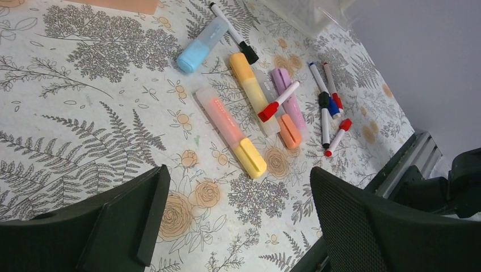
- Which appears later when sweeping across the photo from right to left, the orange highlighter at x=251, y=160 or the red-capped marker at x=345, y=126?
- the orange highlighter
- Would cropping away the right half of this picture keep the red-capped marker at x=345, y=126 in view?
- no
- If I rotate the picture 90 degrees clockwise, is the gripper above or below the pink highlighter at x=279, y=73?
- above
